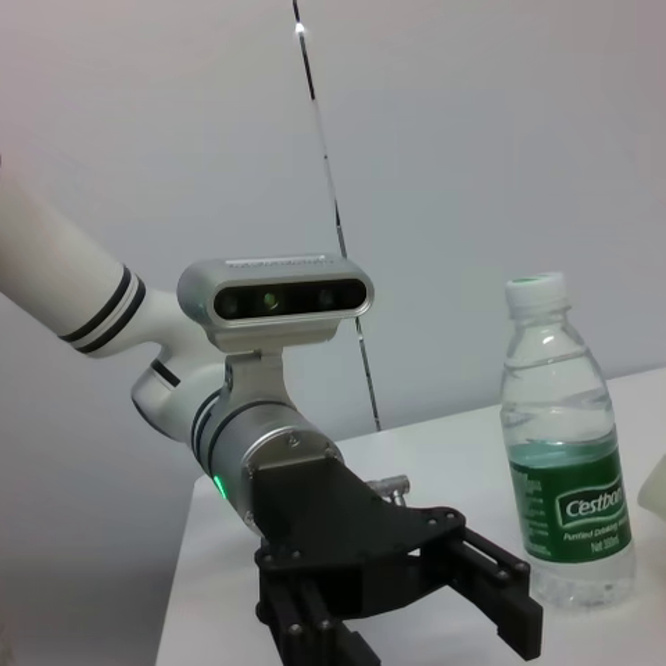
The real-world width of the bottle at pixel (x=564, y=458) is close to 0.06 m.
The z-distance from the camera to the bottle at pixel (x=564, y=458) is 0.44 m.
